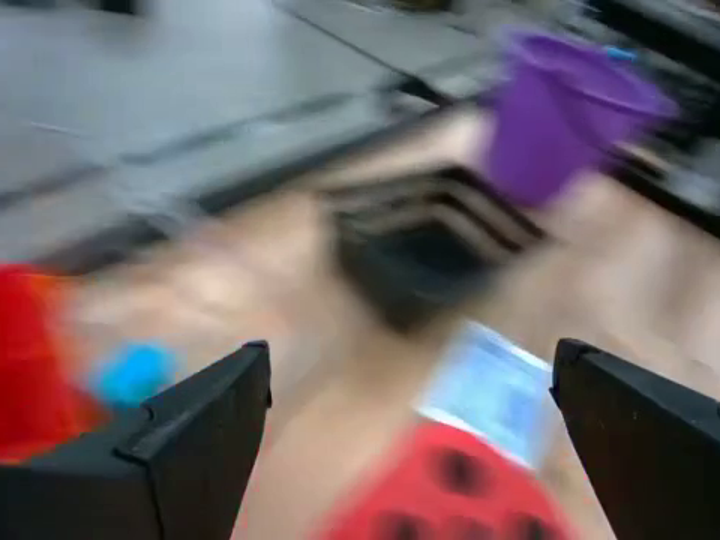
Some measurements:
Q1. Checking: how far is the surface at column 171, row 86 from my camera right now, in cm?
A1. approx. 221.4 centimeters

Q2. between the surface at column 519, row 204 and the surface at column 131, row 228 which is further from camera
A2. the surface at column 519, row 204

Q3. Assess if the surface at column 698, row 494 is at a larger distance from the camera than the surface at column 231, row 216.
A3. nope

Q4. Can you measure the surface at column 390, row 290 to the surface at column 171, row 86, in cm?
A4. approx. 226.4 centimeters

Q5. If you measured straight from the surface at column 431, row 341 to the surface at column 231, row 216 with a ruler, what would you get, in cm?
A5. approx. 17.1 centimeters

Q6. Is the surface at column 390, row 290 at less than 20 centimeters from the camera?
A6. nope

